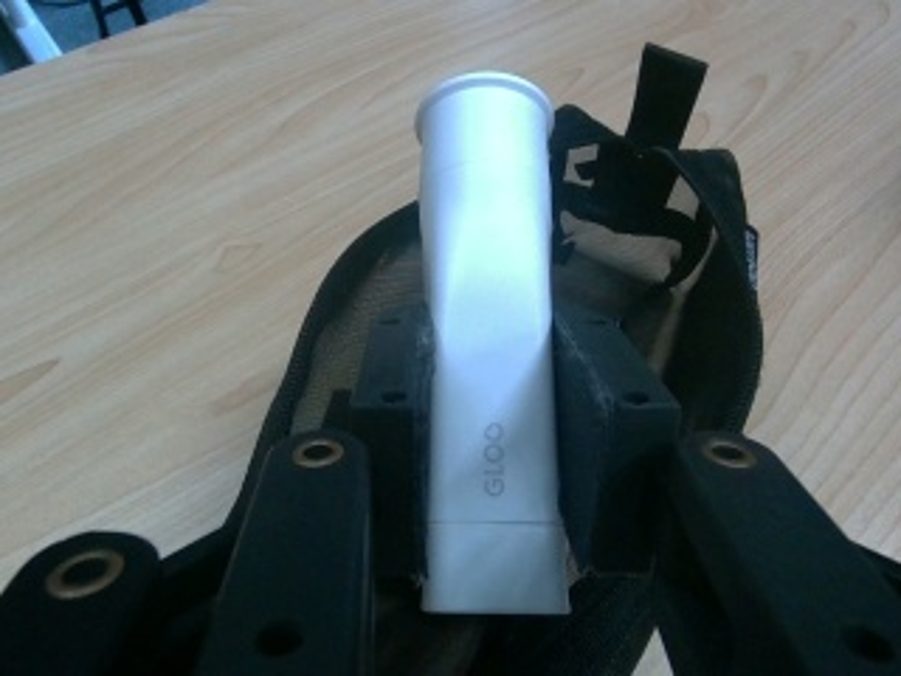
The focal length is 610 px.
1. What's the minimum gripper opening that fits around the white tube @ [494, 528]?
Close to 2 centimetres.
